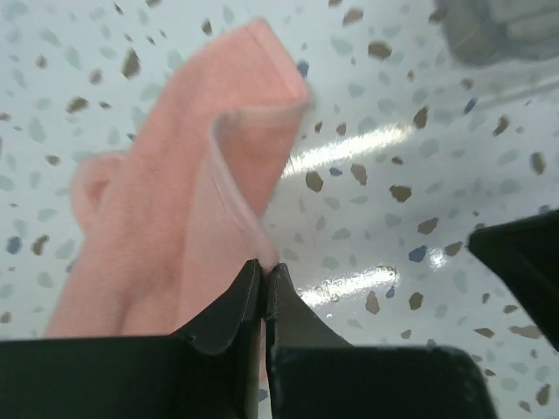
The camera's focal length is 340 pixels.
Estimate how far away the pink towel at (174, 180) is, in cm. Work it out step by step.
True span ≈ 16.6 cm
Opposite edges: (81, 164), (268, 198)
Apparent span = √((268 - 81)² + (198 - 164)²) = 190 px
Depth = focal length × true span / apparent span = 340 × 16.6 / 190 = 29.7 cm
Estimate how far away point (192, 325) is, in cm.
8.1
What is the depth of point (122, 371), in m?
0.031
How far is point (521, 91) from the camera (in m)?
0.302
